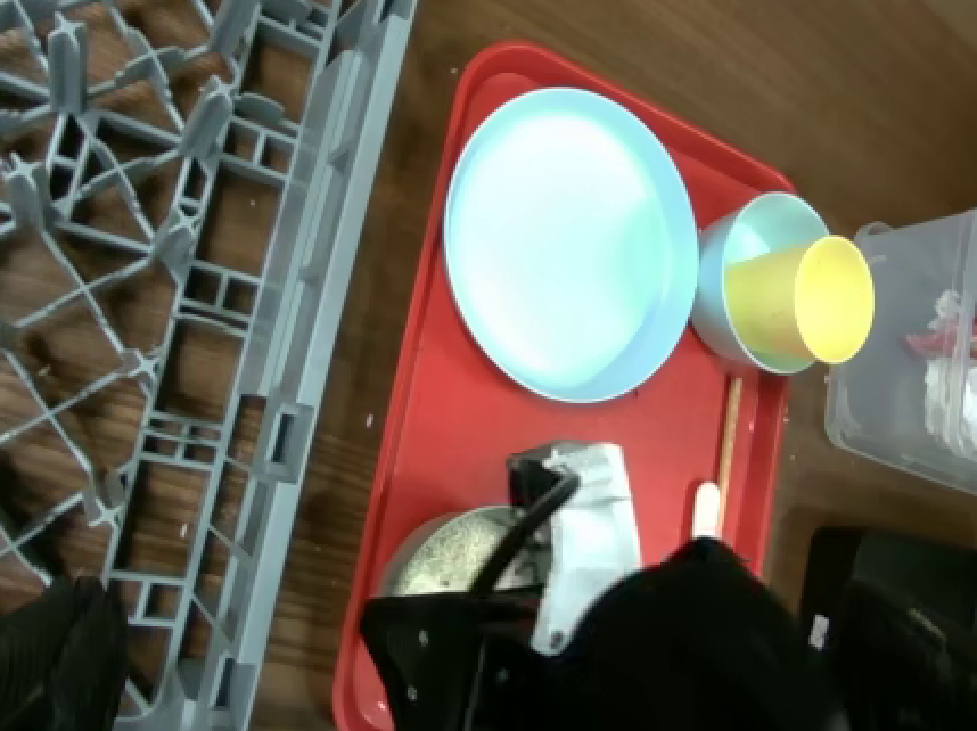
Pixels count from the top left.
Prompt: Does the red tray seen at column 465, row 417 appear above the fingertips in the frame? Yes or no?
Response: Yes.

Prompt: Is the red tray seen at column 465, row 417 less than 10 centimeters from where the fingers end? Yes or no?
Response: No.

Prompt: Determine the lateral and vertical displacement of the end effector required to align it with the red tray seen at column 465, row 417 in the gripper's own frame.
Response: 0.9 centimeters left, 14.6 centimeters down.

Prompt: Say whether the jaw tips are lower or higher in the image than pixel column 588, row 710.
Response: Higher.

